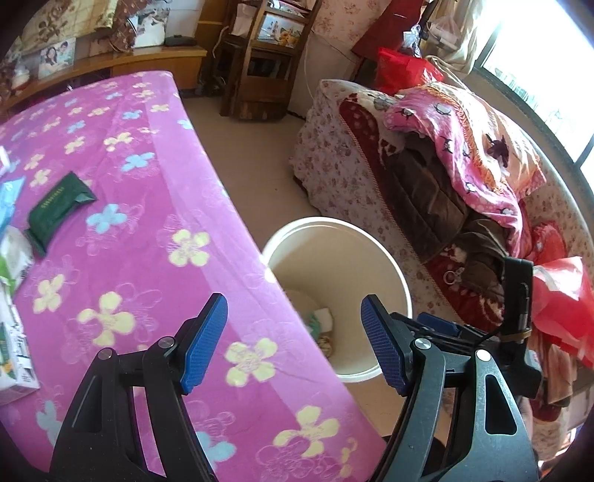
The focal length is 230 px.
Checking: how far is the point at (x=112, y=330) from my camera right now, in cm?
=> about 12 centimetres
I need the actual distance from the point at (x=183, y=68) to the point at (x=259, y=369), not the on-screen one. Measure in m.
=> about 1.44 metres
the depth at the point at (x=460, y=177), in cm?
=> about 46 centimetres
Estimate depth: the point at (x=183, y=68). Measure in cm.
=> about 89 centimetres
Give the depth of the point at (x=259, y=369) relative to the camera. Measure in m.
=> about 0.15 metres
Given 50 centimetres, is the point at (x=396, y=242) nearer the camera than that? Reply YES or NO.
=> NO
